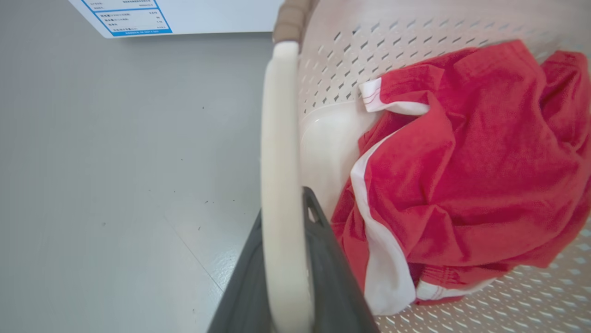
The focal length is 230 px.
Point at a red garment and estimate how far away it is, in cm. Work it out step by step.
Pixel: (479, 172)
Edges: (463, 49), (501, 275)
Apparent size = sqrt((501 - 463)^2 + (275 - 49)^2) = 229 px
True size: about 16.8 cm
Distance from the camera = focal length * true size / apparent size = 230 * 16.8 / 229 = 16.9 cm
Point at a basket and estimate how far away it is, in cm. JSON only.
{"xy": [366, 37], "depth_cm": 14.6}
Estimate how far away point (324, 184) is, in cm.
21.7
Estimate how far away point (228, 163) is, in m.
0.234
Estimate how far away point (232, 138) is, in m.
0.236
